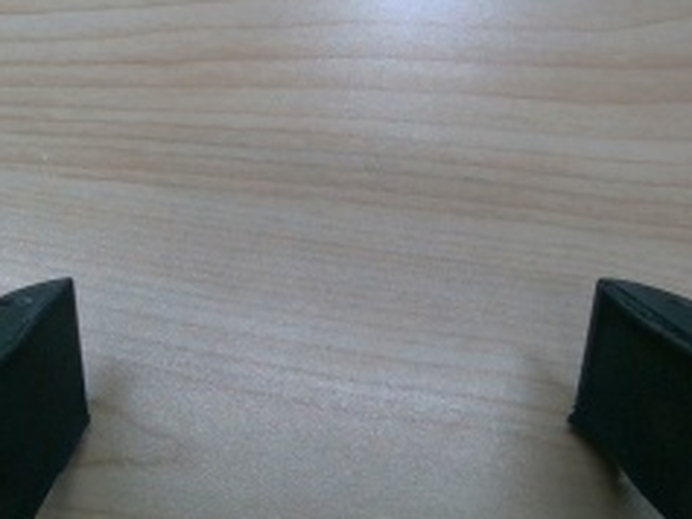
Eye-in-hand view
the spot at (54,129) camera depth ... 12.6 centimetres
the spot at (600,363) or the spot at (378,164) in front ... the spot at (600,363)
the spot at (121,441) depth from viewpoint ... 9.7 centimetres
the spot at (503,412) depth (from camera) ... 10.6 centimetres
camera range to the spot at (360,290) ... 11.4 centimetres
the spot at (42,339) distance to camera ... 7.4 centimetres
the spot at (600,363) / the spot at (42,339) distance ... 7.2 centimetres
